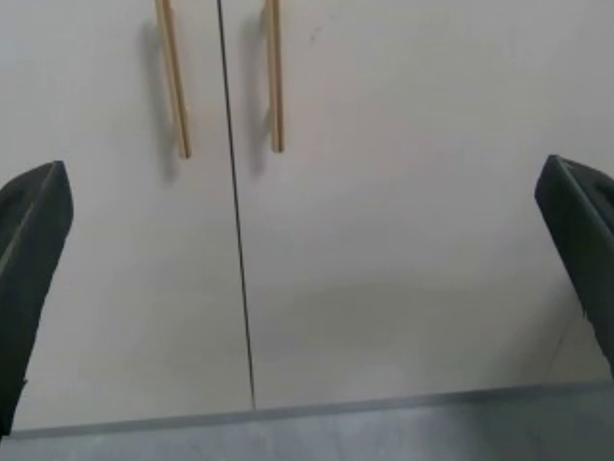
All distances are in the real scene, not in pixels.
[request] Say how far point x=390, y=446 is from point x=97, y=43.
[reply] 67.1 centimeters
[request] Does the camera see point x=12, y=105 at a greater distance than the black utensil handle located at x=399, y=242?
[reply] No black utensil handle in view, so I can't say.
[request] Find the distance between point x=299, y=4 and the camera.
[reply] 48.2 centimeters
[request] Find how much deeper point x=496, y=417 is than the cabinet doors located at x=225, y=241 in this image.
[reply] 28.0 centimeters
